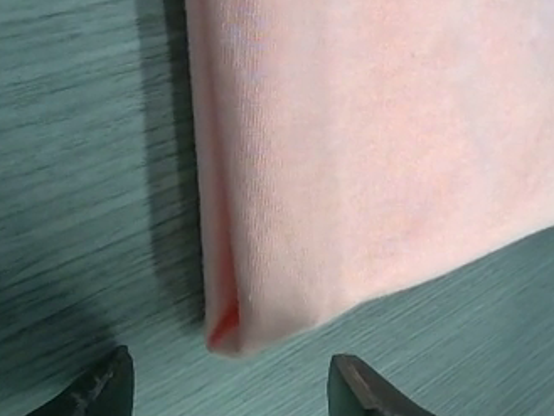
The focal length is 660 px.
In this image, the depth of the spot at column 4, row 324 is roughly 12.7 cm.
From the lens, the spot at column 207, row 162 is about 14.5 cm away.
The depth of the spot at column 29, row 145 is 12.3 cm.
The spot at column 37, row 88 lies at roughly 12.2 cm from the camera.
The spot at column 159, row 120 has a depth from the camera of 14.0 cm.
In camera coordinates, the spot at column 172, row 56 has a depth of 13.9 cm.
